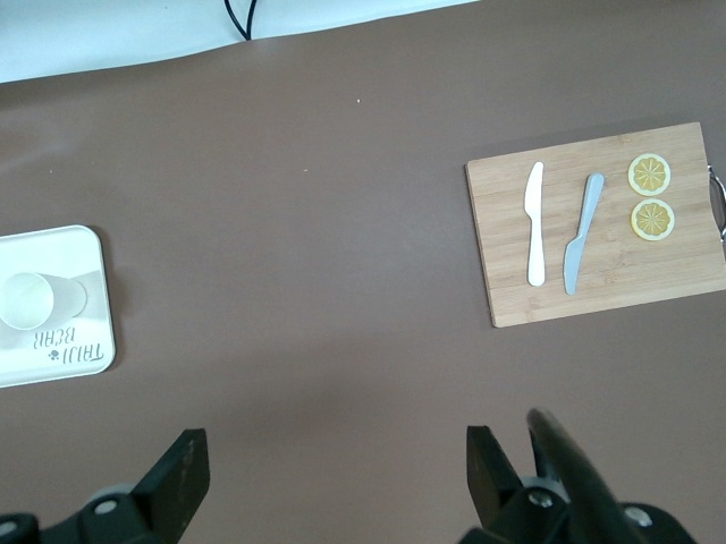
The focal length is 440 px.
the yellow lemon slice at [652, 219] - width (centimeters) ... 5.9
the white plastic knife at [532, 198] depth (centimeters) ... 61.7
